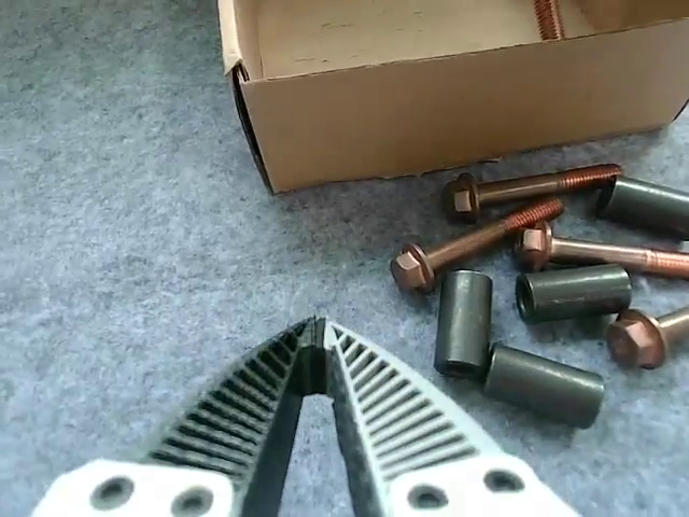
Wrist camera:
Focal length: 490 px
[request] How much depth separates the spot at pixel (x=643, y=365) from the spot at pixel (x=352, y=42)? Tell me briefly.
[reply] 3 in.
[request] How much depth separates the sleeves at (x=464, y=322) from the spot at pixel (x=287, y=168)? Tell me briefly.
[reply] 1 in.
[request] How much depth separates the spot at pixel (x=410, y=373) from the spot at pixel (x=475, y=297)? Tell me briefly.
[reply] 2 in.
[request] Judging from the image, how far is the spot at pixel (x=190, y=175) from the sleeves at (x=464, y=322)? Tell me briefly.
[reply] Straight line: 5 in.
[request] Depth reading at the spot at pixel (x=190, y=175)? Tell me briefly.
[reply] Somewhere near 8 in.
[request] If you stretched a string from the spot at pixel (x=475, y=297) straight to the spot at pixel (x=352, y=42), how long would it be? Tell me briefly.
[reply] They're about 6 in apart.
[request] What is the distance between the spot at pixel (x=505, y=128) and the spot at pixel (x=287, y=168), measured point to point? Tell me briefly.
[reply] About 3 in.
